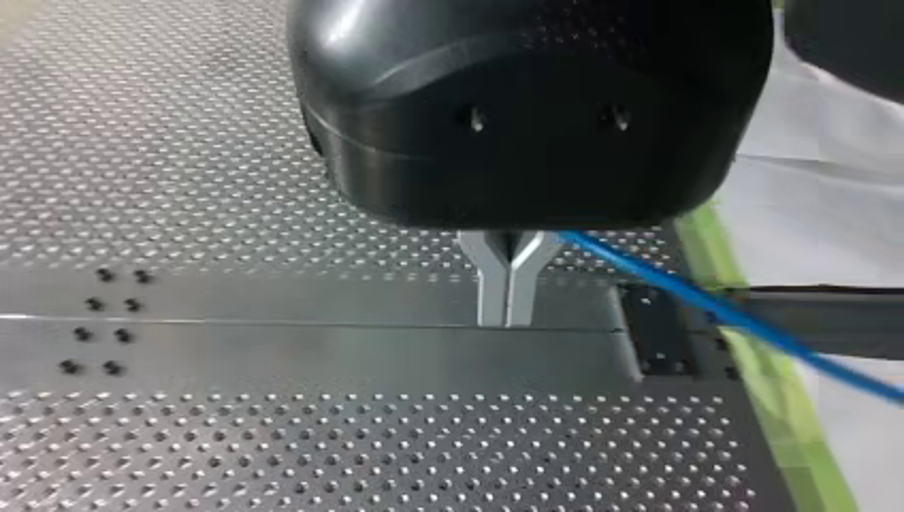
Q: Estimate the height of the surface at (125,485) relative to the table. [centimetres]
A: 0.0 centimeters
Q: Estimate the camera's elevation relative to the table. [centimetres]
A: 44.2 centimeters
